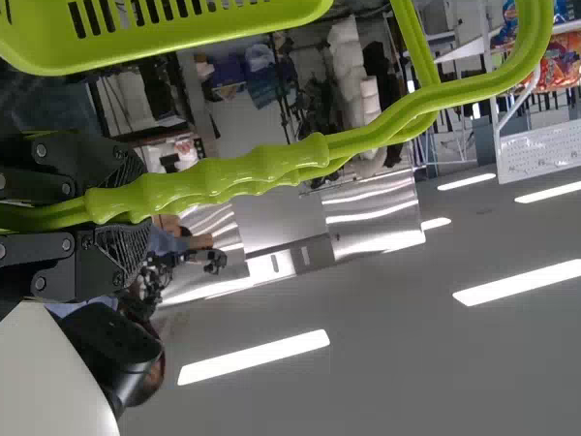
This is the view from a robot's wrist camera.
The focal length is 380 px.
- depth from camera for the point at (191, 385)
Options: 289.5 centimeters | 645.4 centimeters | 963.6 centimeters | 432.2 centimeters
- 289.5 centimeters
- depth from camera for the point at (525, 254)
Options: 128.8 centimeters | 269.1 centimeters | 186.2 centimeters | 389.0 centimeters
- 389.0 centimeters
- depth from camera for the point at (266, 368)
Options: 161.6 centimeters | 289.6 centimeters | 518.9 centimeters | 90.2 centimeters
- 289.6 centimeters
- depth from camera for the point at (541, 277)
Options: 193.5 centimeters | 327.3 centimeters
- 327.3 centimeters
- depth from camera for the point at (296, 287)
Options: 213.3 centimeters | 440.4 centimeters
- 440.4 centimeters
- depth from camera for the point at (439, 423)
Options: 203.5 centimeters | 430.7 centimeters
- 203.5 centimeters
